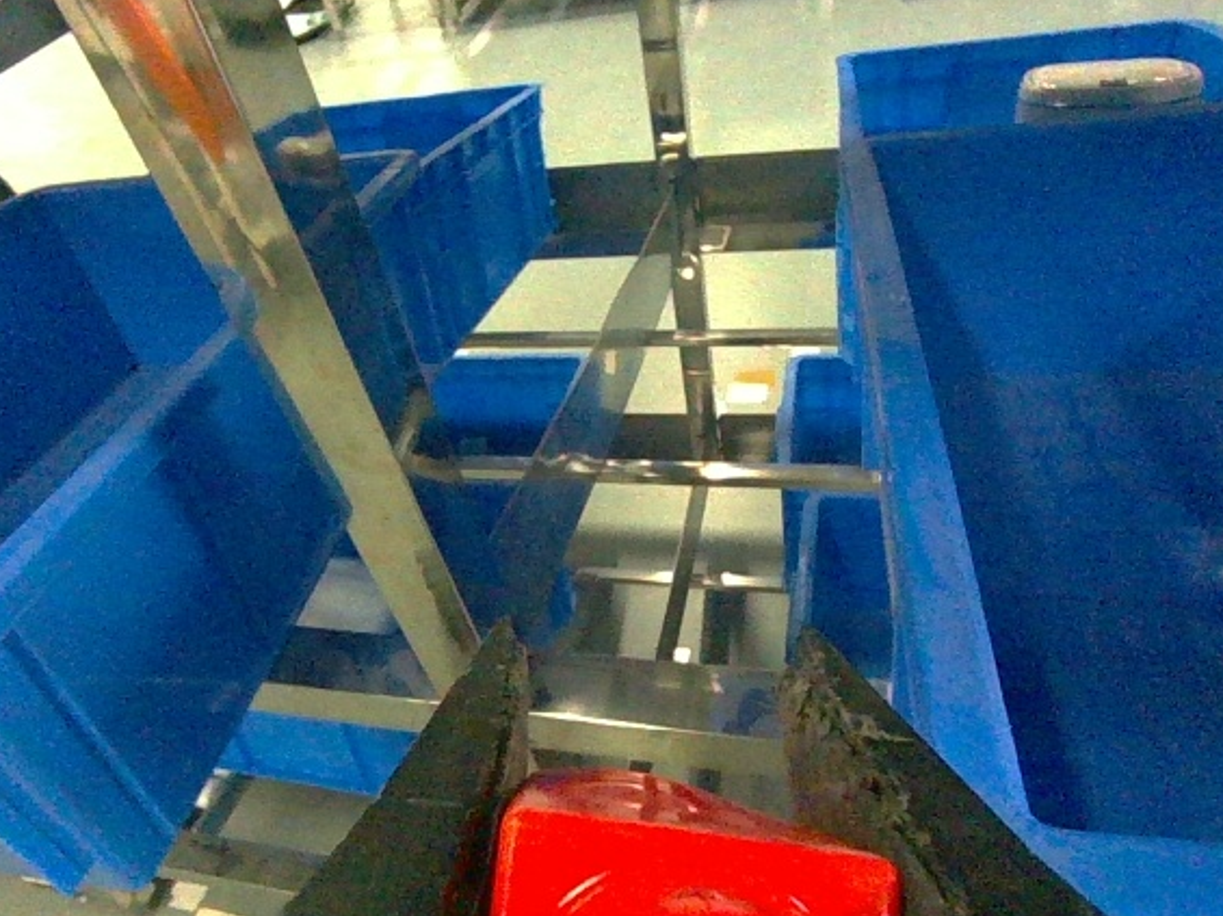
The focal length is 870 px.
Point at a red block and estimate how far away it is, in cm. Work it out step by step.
Position in the image: (689, 873)
Opposite edges: (494, 861), (886, 861)
Span in the image = 886 − 494 = 392 px
Real span ≈ 3.2 cm
Distance = focal length × real span ÷ span in the image = 870 × 3.2 ÷ 392 = 7.1 cm
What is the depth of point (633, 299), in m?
0.78
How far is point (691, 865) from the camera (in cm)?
6.9
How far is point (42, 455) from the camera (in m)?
0.70
